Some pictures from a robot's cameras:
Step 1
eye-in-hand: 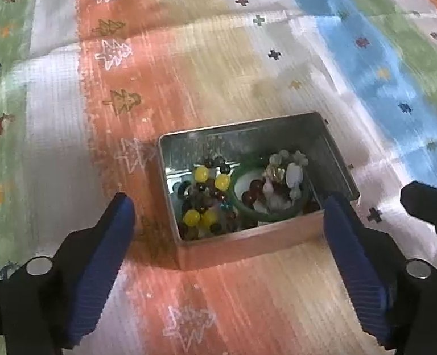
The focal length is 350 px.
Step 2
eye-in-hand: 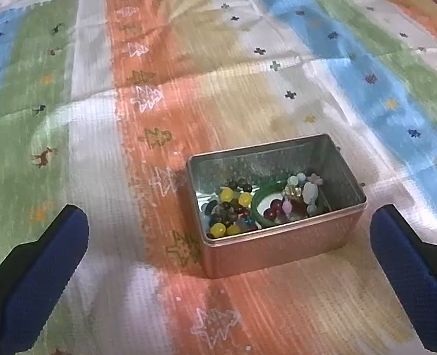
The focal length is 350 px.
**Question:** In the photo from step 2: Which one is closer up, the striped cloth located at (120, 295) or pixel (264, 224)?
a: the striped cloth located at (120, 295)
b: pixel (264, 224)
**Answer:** a: the striped cloth located at (120, 295)

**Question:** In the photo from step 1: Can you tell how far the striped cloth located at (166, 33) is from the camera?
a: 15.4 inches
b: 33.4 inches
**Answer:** a: 15.4 inches

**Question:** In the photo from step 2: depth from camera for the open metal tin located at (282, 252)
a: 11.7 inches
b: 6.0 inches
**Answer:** a: 11.7 inches

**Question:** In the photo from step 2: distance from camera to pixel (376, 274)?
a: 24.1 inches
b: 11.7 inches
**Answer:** b: 11.7 inches

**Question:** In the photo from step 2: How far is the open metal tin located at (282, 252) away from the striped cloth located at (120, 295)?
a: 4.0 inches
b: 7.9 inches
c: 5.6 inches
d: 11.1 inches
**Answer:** c: 5.6 inches

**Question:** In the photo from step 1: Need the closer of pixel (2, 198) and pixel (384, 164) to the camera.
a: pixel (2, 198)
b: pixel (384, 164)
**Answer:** a: pixel (2, 198)

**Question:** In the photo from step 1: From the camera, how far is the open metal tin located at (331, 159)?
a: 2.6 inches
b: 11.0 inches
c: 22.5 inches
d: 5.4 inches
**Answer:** b: 11.0 inches

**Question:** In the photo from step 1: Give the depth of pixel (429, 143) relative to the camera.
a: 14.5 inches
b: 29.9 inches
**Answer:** a: 14.5 inches

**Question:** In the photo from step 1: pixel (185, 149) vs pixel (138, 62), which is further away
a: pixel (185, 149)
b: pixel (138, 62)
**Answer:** b: pixel (138, 62)

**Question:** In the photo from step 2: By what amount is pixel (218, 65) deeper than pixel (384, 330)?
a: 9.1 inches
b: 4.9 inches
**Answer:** a: 9.1 inches

